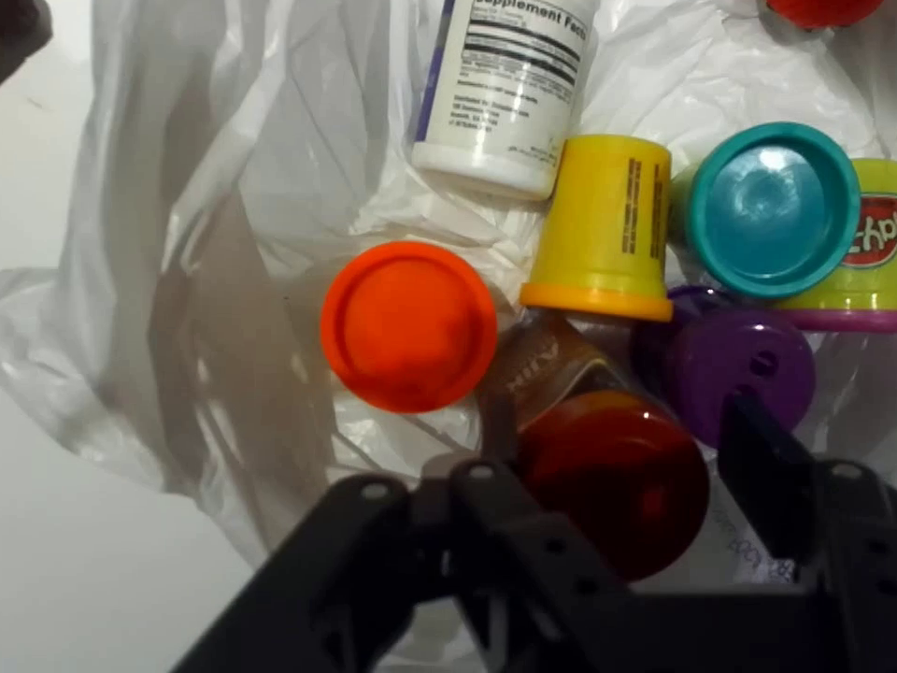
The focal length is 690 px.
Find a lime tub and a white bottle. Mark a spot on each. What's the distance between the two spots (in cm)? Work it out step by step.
Lime tub: at (870, 283), depth ≈ 21.7 cm
White bottle: at (499, 153), depth ≈ 19.7 cm
Gap across the image ≈ 12.2 cm
Depth gap = 21.7 - 19.7 = 2.0 cm
Total distance = sqrt(gap across the image^2 + depth gap^2) = sqrt(12.2^2 + 2.0^2) = 12.4 cm
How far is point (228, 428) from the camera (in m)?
0.166
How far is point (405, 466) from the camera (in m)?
0.236
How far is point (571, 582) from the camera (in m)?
0.089
